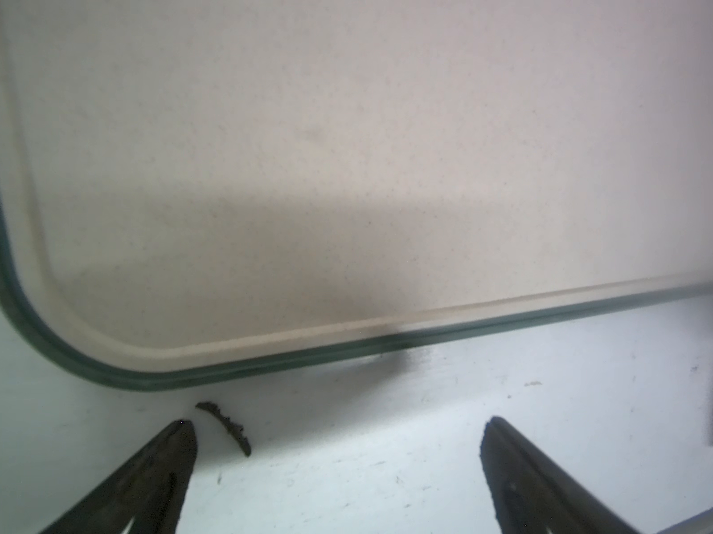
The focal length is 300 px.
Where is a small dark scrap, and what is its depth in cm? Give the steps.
Position in the image: (235, 429)
Endpoints: (204, 402), (251, 447)
Span in pixels = √((251 - 204)² + (447 - 402)²) = 65 px
True span ≈ 2.2 cm
Distance from the camera = focal length × true span / span in pixels = 300 × 2.2 / 65 = 10.2 cm
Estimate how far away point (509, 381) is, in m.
0.130
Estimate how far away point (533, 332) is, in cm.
12.9
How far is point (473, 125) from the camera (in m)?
0.105
